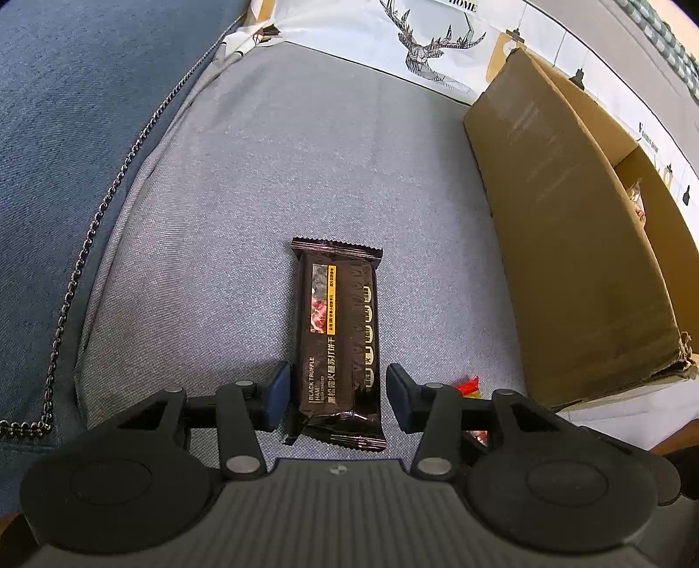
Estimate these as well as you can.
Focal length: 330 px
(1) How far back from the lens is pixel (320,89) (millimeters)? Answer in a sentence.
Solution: Pixel (320,89) is at a depth of 291 millimeters.
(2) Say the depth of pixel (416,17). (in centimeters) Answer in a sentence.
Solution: From the lens, pixel (416,17) is about 37.2 centimeters away.
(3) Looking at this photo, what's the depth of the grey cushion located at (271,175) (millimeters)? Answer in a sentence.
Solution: Seen from the camera, the grey cushion located at (271,175) lies at a depth of 224 millimeters.
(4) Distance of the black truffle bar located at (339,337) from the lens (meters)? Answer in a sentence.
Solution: The black truffle bar located at (339,337) appears at a camera distance of 0.167 meters.
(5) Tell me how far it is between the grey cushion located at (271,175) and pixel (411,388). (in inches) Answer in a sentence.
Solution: Taking depth into account, the grey cushion located at (271,175) and pixel (411,388) are 7.2 inches apart.
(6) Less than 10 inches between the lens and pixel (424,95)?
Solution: No.
